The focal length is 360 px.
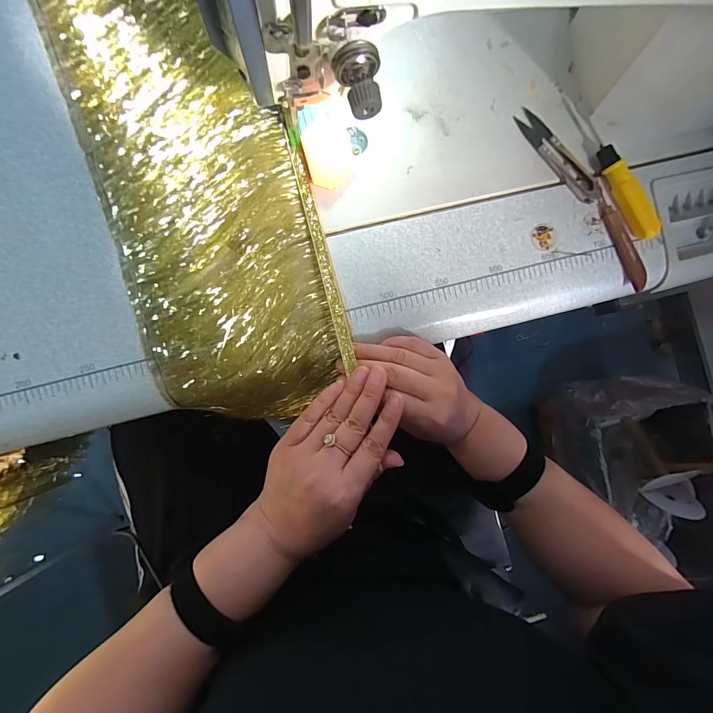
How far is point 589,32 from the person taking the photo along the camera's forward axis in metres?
0.306

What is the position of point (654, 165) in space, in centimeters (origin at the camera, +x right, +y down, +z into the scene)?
(27.4, -17.6, 33.4)

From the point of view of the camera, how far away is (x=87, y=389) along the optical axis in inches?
11.66

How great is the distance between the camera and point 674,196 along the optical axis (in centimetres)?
34.7

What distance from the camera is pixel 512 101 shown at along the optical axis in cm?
32.4

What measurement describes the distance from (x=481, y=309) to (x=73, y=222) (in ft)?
1.151

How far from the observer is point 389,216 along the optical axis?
1.036 ft

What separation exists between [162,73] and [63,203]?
135mm

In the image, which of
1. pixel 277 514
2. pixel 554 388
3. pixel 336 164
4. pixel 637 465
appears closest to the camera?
pixel 277 514

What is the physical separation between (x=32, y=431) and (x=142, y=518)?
161mm

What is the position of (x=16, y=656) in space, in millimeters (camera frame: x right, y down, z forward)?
(-1160, 1023, 1237)

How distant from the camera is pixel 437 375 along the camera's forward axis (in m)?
0.291

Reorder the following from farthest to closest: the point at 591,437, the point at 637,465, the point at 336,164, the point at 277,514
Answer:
the point at 637,465 > the point at 591,437 > the point at 336,164 > the point at 277,514

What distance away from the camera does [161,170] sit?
302 mm

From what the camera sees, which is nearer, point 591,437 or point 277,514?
point 277,514

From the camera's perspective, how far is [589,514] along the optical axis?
311mm

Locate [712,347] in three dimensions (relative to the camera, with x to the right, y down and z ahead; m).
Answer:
(1.004, -0.025, 1.022)

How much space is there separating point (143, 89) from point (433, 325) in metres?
0.312

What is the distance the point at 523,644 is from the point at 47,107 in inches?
24.60

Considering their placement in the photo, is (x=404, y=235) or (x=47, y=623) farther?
(x=47, y=623)

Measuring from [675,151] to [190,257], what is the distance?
44.4 centimetres

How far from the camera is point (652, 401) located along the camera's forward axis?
2.772 ft

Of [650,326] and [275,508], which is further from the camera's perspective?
[650,326]
